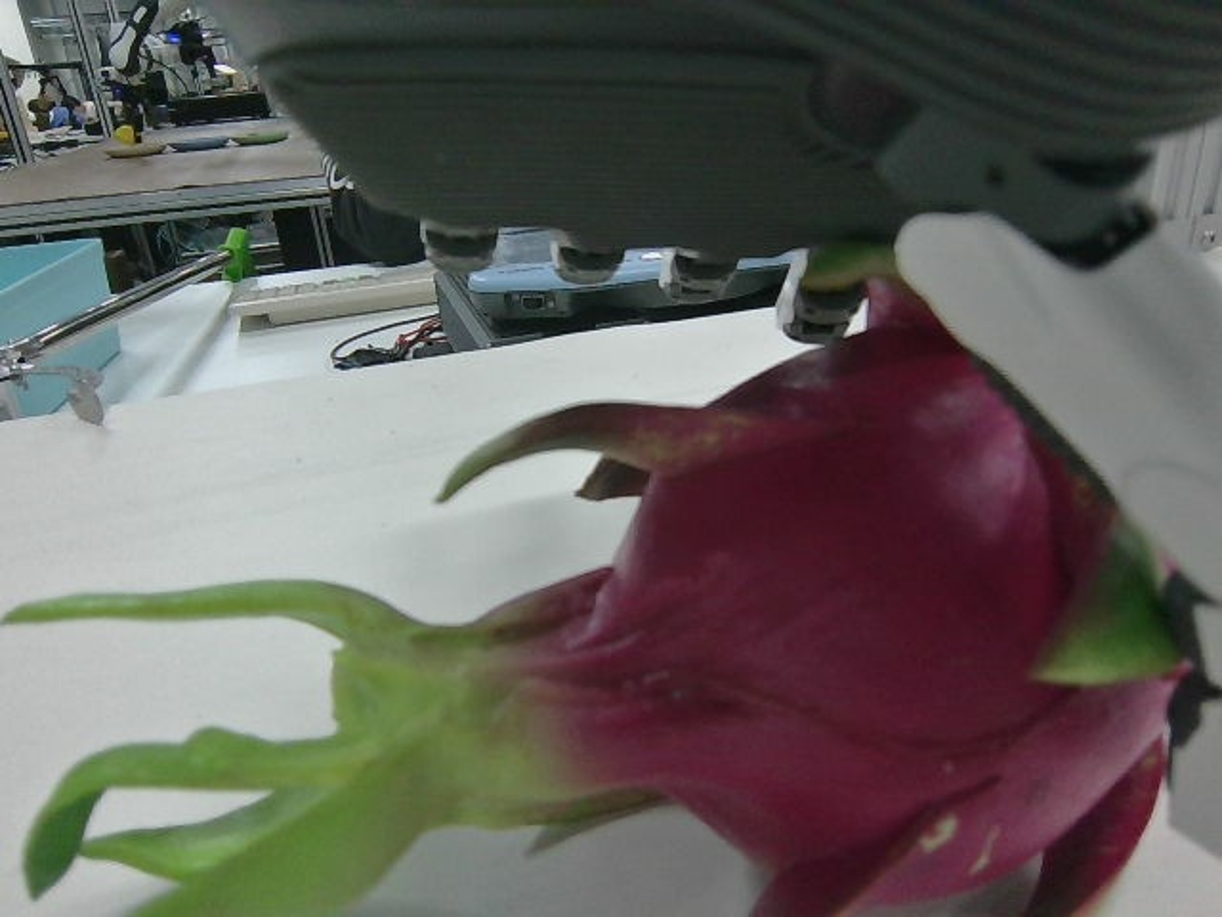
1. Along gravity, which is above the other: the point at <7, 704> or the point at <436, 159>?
the point at <436, 159>
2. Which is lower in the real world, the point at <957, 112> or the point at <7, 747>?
the point at <7, 747>
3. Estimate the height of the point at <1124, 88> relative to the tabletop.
148 millimeters
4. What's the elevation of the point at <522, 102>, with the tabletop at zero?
149 millimeters
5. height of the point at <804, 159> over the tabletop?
142 millimeters
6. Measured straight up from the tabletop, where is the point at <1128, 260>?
134 millimeters
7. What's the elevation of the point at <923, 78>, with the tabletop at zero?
149 millimeters
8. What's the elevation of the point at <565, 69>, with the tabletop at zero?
151 millimeters
